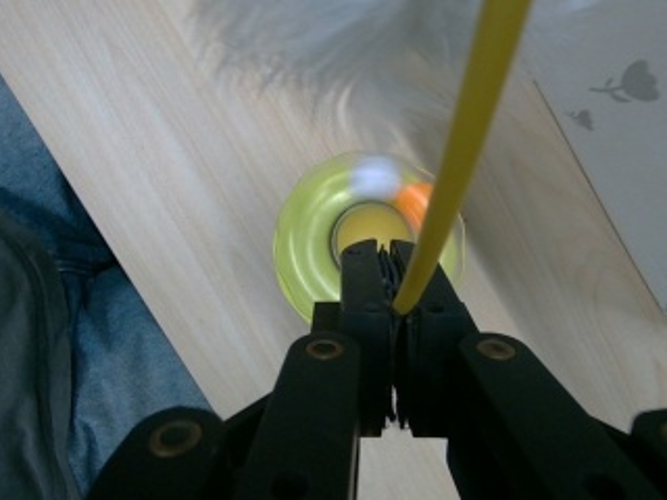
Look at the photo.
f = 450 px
Q: I want to know how far the spot at column 178, row 182 is from the white feather tuft at column 319, row 42.
1. 11.9 cm
2. 21.9 cm
A: 1
Q: How far would I have to move to get from the spot at column 69, row 396 to the spot at column 224, row 326 in a straight line?
1. 16.8 cm
2. 11.6 cm
A: 2
Q: I need the actual distance from the spot at column 73, row 392 to the spot at column 532, row 71, not the on-screen one.
1. 19.3 cm
2. 64.2 cm
3. 35.2 cm
A: 3
Q: I'd like the distance from the camera to the spot at column 73, row 392.
1. 71.4 cm
2. 46.5 cm
3. 19.7 cm
4. 30.3 cm
A: 4
Q: Where along the depth axis is the white feather tuft at column 319, row 42, counting from the camera?
1. 45.6 cm
2. 26.7 cm
A: 2
Q: Distance of the spot at column 517, row 167 from the lens?
1. 27.2 cm
2. 44.5 cm
3. 72.9 cm
4. 16.6 cm
A: 1
